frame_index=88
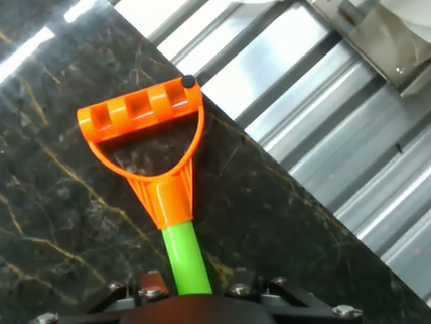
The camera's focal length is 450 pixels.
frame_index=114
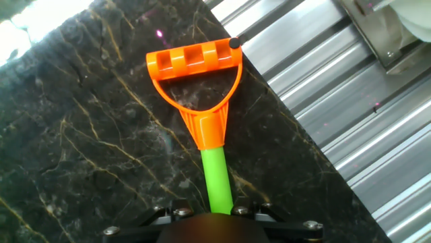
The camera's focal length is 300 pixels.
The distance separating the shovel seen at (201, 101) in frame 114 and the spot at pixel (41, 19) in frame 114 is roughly 6.0 in.
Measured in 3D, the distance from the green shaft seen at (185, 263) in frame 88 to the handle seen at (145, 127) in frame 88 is 3.4 in.
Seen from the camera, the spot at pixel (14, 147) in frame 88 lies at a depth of 11.5 in.
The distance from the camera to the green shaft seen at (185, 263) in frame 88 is 10.5 in.
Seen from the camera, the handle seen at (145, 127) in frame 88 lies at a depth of 11.1 in.
